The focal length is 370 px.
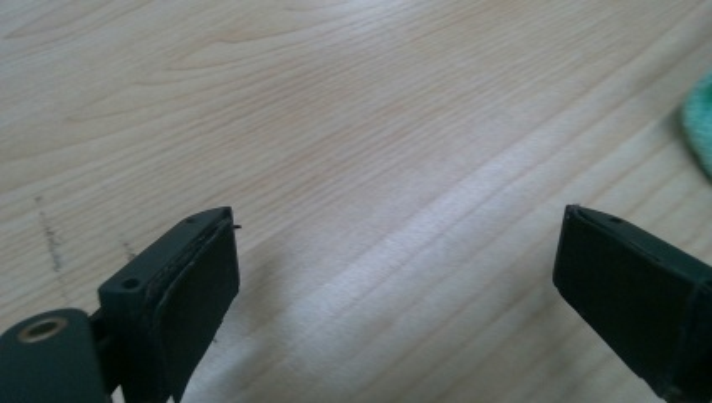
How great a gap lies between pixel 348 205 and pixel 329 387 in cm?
5.3

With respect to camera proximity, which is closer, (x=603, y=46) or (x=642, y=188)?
(x=642, y=188)

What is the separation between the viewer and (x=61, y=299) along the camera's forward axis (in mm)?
110

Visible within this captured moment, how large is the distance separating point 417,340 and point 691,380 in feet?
0.190

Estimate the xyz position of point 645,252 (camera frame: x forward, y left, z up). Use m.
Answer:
(0.068, -0.054, -0.010)

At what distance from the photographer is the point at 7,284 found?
0.367 ft

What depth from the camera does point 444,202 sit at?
118mm

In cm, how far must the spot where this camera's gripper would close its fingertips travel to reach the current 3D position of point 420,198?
1.5

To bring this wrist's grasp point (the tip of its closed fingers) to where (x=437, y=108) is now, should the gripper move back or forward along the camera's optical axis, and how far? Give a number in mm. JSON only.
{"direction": "forward", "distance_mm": 18}

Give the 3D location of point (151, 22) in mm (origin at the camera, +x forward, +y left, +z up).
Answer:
(151, 85, 75)

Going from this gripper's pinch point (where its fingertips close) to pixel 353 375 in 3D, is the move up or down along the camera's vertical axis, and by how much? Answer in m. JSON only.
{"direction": "down", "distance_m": 0.040}

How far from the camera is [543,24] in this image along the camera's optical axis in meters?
0.145

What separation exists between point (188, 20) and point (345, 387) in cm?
15.1

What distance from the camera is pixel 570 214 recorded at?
0.281 feet

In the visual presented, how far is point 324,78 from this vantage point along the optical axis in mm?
138

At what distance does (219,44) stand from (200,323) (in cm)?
11.5

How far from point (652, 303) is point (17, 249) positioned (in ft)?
0.559

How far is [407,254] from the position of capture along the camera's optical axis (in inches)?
4.41

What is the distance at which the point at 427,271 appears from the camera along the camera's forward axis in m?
0.110

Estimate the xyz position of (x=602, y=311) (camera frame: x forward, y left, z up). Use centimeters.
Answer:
(7.9, -5.3, -2.4)

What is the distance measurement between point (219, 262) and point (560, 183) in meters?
0.107

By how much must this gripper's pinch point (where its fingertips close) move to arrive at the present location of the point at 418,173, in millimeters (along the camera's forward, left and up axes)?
(9, -11, 17)

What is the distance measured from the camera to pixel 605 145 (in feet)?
0.407

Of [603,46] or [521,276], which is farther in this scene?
[603,46]

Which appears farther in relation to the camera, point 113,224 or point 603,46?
point 603,46
